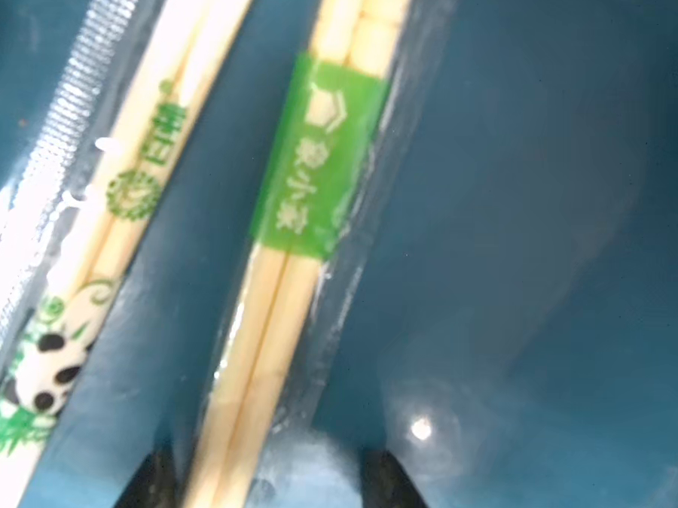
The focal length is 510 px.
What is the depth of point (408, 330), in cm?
8.4
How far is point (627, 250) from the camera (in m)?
0.080
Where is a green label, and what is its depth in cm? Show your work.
Pixel: (334, 98)
Endpoints: (291, 252), (345, 67)
Span in pixels = sqrt((345 - 291)^2 + (252 - 67)^2) = 193 px
Actual span: about 2.7 cm
Depth = focal length * actual span / span in pixels = 510 * 2.7 / 193 = 7.1 cm
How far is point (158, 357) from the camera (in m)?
0.085
